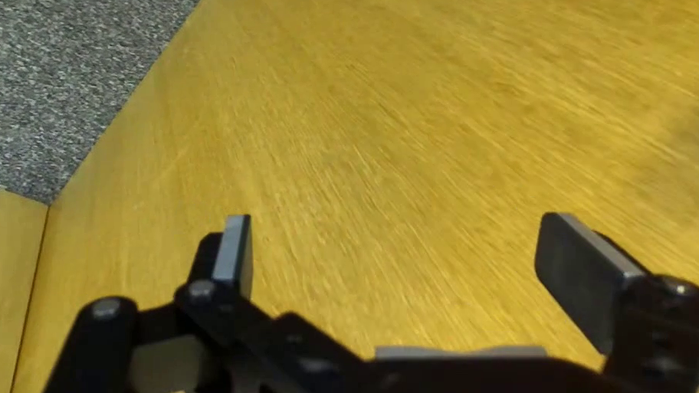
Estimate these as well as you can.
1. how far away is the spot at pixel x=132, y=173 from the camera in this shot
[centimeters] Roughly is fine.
79
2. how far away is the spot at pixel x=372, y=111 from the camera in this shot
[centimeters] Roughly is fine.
43
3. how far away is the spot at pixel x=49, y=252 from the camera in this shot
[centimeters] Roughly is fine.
93
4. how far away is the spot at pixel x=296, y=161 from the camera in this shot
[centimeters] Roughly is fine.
48
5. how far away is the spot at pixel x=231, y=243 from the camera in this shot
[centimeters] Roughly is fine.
14
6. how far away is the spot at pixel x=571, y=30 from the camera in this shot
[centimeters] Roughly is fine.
33
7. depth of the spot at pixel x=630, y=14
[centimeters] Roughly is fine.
31
